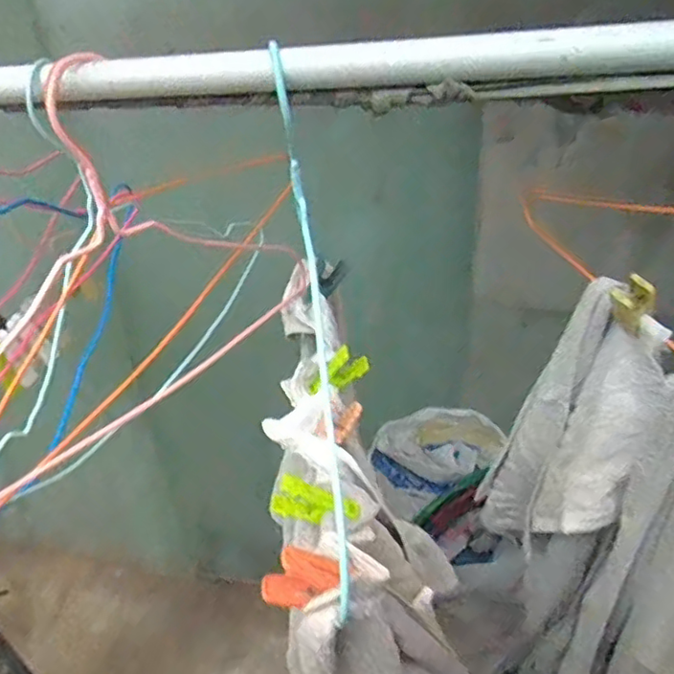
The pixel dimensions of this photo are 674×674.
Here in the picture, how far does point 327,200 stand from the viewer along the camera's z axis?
3.428 feet

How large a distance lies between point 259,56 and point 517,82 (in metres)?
0.143

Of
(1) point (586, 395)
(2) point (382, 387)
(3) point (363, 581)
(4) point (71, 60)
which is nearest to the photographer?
(3) point (363, 581)

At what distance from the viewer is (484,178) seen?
89.1cm

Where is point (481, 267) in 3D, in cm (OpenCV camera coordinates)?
(23.9, -11.5, 98.9)

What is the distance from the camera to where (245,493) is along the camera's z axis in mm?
1337

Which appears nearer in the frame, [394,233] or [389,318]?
[394,233]

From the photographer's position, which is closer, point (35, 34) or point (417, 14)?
point (417, 14)

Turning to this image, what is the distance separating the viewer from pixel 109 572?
5.542 feet

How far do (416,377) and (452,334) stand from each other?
132 mm

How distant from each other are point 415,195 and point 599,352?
538 mm

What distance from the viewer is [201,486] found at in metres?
1.397

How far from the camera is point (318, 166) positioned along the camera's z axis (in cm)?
100.0

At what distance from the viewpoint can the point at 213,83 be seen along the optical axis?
354 mm

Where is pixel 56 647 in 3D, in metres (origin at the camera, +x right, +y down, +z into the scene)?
(-0.744, 0.823, 1.582)

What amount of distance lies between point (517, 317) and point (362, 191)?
1.103 feet

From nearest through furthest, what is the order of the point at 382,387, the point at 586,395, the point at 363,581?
1. the point at 363,581
2. the point at 586,395
3. the point at 382,387

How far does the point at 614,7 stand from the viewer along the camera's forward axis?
77.9 cm

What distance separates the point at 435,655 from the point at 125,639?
4.424ft

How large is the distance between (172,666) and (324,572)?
1.374 m

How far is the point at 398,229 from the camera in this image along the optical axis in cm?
102.2

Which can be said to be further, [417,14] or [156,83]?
[417,14]

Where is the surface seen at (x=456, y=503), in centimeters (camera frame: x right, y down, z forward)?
(18.2, 25.4, 91.4)
